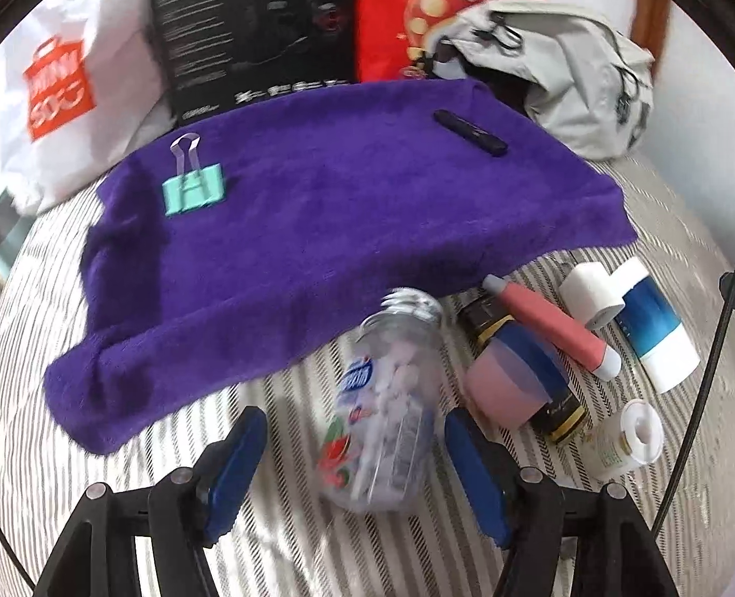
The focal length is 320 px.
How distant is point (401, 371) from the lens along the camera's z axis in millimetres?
97

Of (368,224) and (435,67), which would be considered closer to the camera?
(368,224)

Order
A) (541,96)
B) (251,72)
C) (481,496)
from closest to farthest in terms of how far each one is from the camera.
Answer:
(481,496) < (541,96) < (251,72)

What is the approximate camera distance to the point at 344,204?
0.603 feet

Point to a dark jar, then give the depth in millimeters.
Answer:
(560, 415), 109 millimeters

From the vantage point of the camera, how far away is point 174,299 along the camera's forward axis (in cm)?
14.4

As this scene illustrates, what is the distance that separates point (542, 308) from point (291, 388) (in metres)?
0.12

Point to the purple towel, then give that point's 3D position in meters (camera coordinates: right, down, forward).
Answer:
(335,219), at (-0.018, -0.045, 0.176)

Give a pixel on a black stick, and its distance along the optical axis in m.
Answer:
(470, 132), 0.240 m

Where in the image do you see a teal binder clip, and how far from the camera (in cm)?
(193,190), 18.1 cm

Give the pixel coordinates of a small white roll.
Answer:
(636, 431)

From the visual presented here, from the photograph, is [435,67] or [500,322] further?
[435,67]

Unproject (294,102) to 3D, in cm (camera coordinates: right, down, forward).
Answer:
(-5.9, -17.0, 23.0)

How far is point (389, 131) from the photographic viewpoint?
247mm

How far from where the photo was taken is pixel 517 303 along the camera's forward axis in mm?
142

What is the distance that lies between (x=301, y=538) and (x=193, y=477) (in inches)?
2.06

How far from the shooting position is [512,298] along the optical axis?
0.14 meters

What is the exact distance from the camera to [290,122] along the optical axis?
0.24m

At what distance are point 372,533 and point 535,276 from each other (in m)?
0.15

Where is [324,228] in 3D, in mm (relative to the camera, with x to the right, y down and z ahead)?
(-23, -39, 171)

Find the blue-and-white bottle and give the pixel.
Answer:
(657, 333)

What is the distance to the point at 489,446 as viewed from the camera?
3.24 inches

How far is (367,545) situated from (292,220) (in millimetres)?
165
